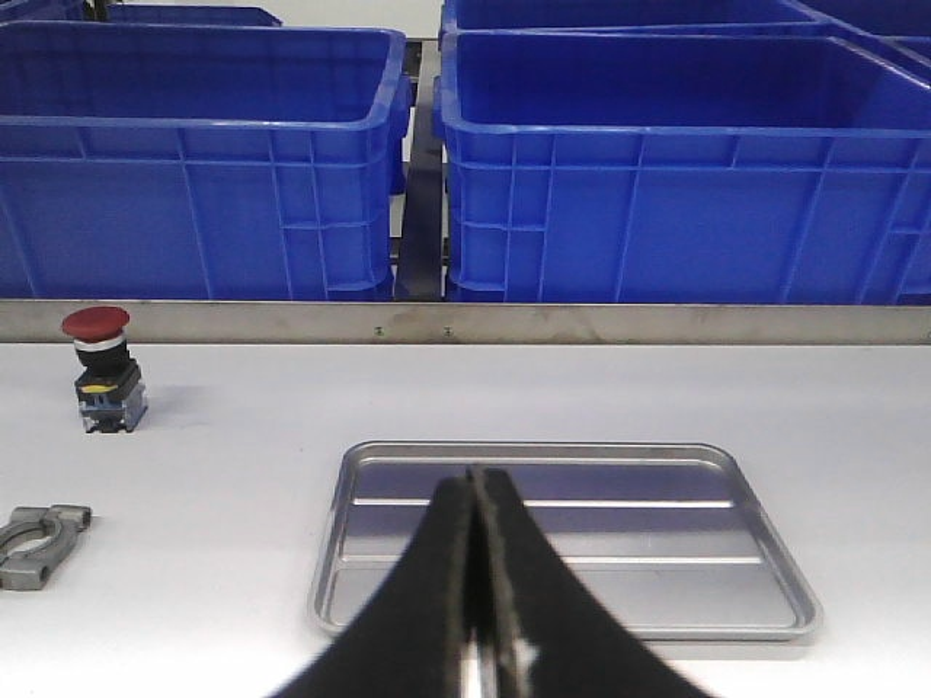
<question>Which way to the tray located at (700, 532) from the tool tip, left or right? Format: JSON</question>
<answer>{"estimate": "right"}</answer>
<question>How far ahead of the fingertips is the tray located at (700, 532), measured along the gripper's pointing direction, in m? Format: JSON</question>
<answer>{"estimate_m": 0.228}</answer>
